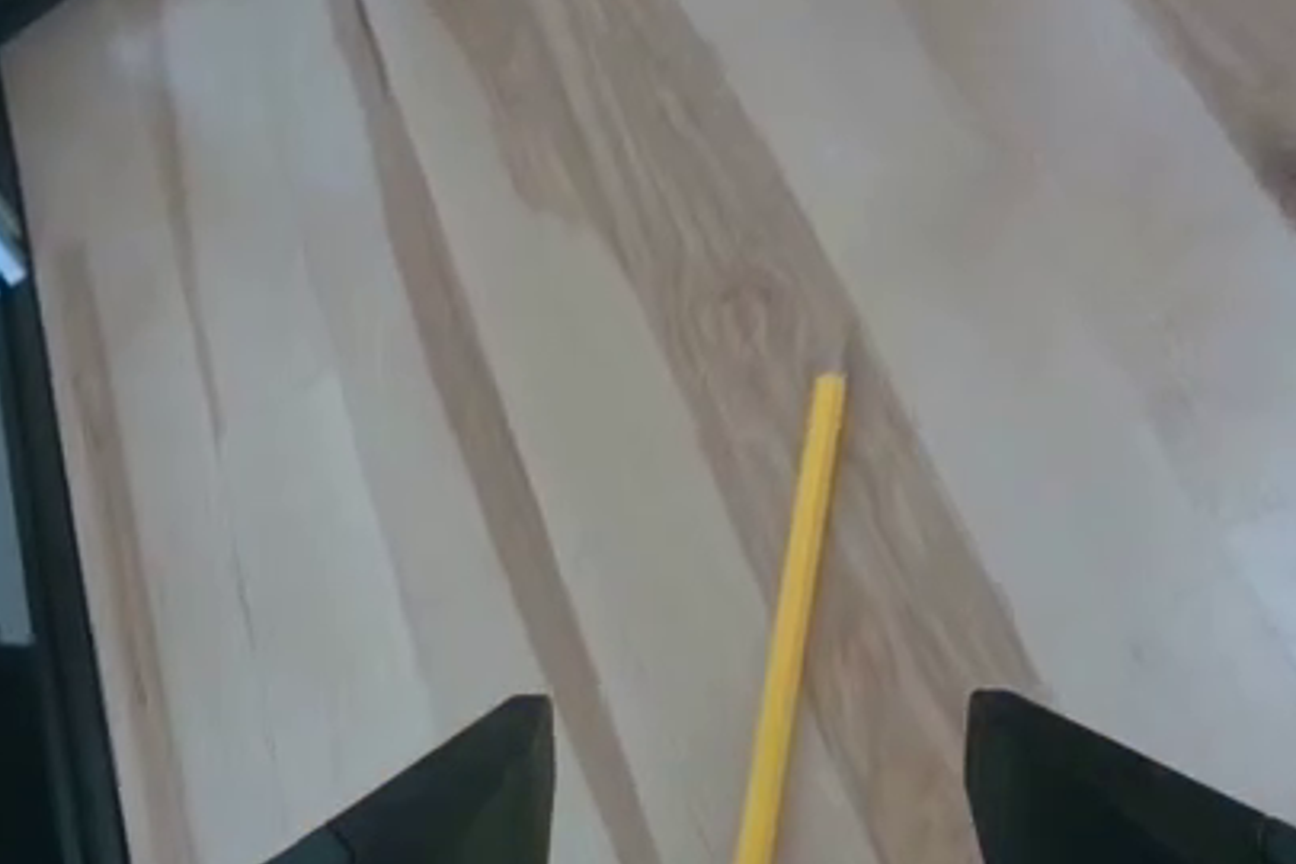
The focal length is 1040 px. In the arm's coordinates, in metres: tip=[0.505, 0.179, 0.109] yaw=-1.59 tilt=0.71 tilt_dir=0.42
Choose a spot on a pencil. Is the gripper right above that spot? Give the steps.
Pencil: at (776, 721)
Spot straight below the gripper: (904, 783)
Gap right in the picture ≈ -0.026 m
Gap up in the picture ≈ 0.013 m
Picture right, in the arm's axes = (cos(yaw), sin(yaw)) = (cos(-1.59), sin(-1.59)) = (-0.019, -1.000)
Picture up, in the arm's axes = (-sin(yaw), cos(yaw)) = (1.000, -0.019)
Move = gap right × picture right + gap up × picture up = -0.026 × (-0.019, -1.000) + 0.013 × (1.000, -0.019) = (0.013, 0.026) m
Target = tip + move = (0.505, 0.179) + (0.013, 0.026) = (0.518, 0.205) m
Distance to move = √(0.013² + 0.026²) = 0.029 m
Lined up (within 0.02 m)? 0.029 ≥ 0.02, so no
